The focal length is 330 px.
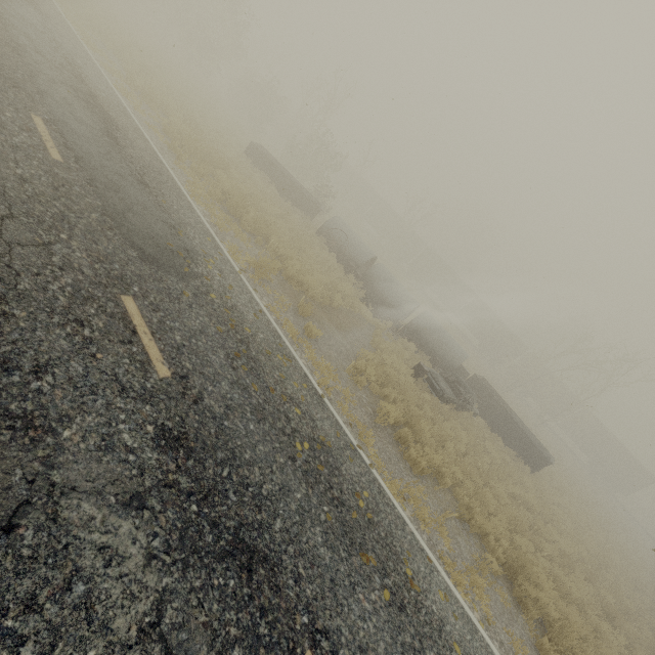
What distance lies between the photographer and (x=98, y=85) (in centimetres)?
1066

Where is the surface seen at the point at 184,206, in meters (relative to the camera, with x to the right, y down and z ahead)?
(-3.93, -3.34, 9.02)

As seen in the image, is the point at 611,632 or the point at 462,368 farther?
the point at 462,368

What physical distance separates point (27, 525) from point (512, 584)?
9.99 m

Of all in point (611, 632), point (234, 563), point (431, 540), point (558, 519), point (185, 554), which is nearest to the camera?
point (185, 554)

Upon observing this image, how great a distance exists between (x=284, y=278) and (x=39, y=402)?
28.0ft

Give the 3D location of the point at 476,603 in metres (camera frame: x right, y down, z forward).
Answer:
(2.93, 5.43, 6.45)

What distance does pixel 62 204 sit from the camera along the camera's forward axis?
17.6 feet

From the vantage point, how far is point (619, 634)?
34.7 ft

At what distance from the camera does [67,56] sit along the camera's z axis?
10.3m

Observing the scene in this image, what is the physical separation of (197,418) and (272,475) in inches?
52.4

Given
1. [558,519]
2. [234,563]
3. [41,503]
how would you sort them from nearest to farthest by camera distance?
1. [41,503]
2. [234,563]
3. [558,519]

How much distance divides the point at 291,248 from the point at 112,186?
8.20 m

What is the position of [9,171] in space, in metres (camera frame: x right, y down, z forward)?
(-4.87, -2.39, 5.02)

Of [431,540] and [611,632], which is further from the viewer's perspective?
[611,632]

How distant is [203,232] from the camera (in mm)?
8695

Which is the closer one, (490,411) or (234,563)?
(234,563)

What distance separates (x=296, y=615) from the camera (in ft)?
11.5

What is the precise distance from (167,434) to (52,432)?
1094 mm

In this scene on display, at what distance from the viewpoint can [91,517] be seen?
2.86 meters

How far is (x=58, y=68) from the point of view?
9133 mm
